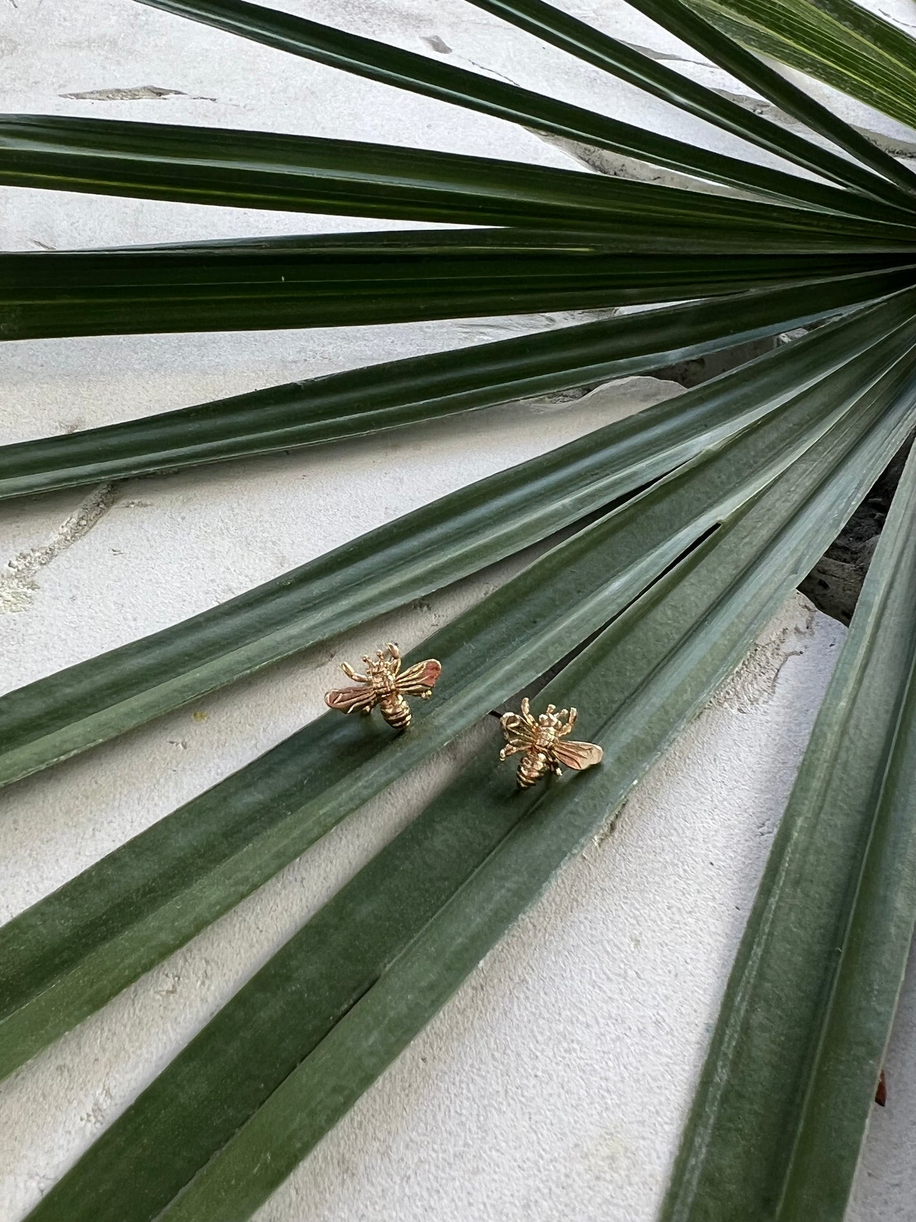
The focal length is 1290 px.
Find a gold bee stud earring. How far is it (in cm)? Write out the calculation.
Position in the image: (386, 686)
Opposite edges: (325, 701), (441, 672)
Apparent size = sqrt((441 - 325)**2 + (701 - 672)**2) = 120 px
Physical size ~ 1.2 cm
Distance from the camera = focal length * physical size / apparent size = 1290 * 1.2 / 120 = 12.9 cm
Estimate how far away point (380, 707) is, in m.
0.129
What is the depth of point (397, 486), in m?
0.174
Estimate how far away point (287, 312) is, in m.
0.171
